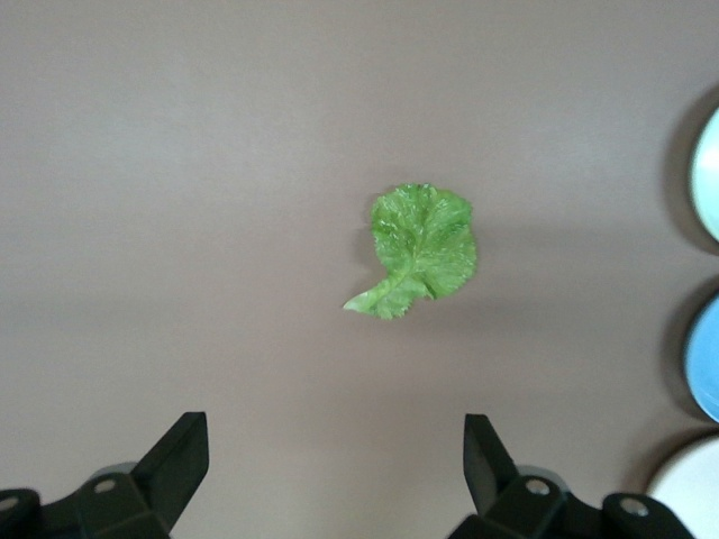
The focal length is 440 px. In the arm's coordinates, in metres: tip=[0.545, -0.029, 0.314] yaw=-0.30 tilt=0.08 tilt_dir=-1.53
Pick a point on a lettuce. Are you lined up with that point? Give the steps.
Lettuce: pixel (425, 245)
Spot straight below the gripper: (346, 283)
Offset right in the picture ≈ 0.084 m
Offset up in the picture ≈ 0.043 m
Picture right, in the arm's axes = (cos(yaw), sin(yaw)) = (cos(-0.30), sin(-0.30)) = (0.955, -0.296)
Picture up, in the arm's axes = (-sin(yaw), cos(yaw)) = (0.296, 0.955)
Move = offset right × picture right + offset up × picture up = 0.084 × (0.955, -0.296) + 0.043 × (0.296, 0.955) = (0.093, 0.016) m
Target = tip + move = (0.545, -0.029) + (0.093, 0.016) = (0.638, -0.013) m
Length of the move = √(0.093² + 0.016²) = 0.094 m
Lined up (within 0.02 m)? 0.094 ≥ 0.02, so no
